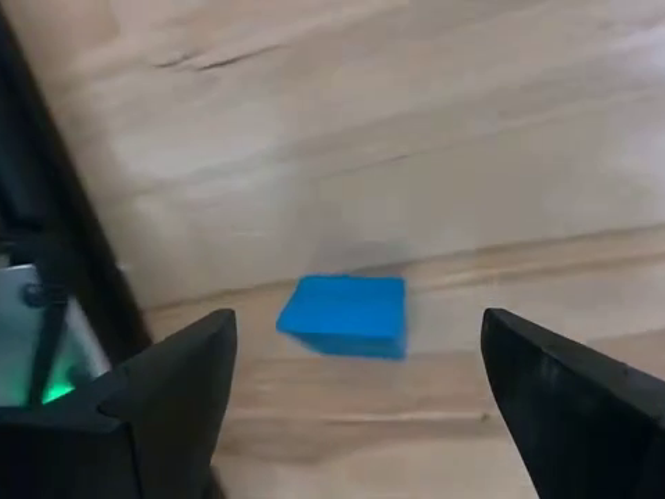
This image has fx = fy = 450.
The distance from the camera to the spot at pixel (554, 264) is 113 millimetres.
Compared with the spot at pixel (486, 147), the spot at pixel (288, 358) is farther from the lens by 36 millimetres.
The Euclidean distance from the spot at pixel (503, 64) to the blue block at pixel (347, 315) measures 67 millimetres.
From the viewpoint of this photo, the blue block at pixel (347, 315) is 112 millimetres away.
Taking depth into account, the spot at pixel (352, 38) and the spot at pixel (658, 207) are 80 millimetres apart.
